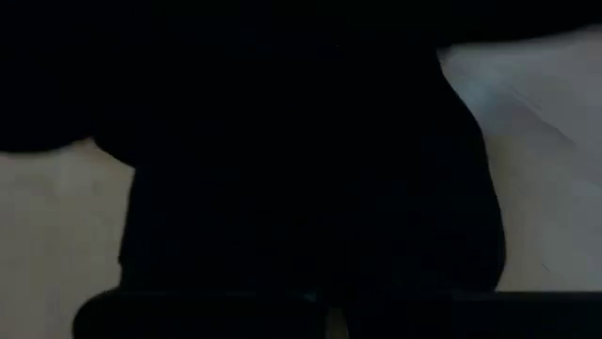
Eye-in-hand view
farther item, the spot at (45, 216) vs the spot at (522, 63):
The spot at (522, 63)
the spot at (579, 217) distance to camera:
4.7 inches
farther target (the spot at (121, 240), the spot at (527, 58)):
The spot at (527, 58)
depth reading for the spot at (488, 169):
5.3 inches
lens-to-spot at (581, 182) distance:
5.1 inches
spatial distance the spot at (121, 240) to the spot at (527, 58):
9.7 inches
